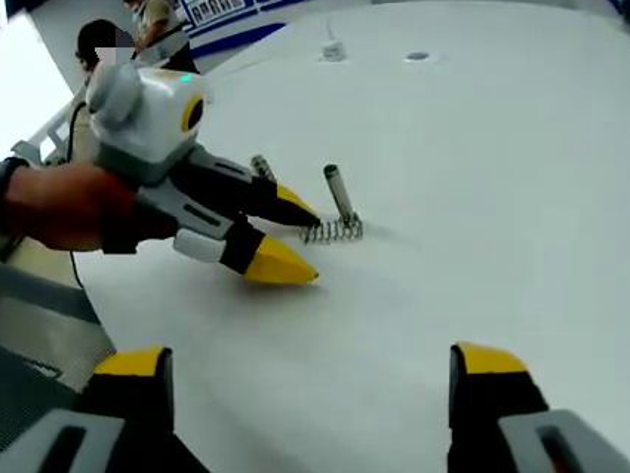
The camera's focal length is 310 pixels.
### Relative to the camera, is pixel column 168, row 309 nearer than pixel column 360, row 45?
Yes

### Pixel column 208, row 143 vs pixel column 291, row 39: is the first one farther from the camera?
No

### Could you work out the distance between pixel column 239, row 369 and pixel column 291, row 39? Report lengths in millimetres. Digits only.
924

